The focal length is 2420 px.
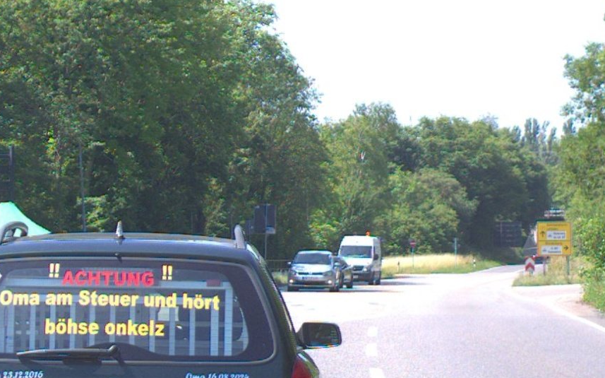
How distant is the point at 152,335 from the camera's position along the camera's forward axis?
946 centimetres

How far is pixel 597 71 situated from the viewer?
7879cm

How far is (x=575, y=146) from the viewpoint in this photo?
79824 millimetres

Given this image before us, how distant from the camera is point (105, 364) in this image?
28.7 ft

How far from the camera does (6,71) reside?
7771 centimetres

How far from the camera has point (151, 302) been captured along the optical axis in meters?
9.61
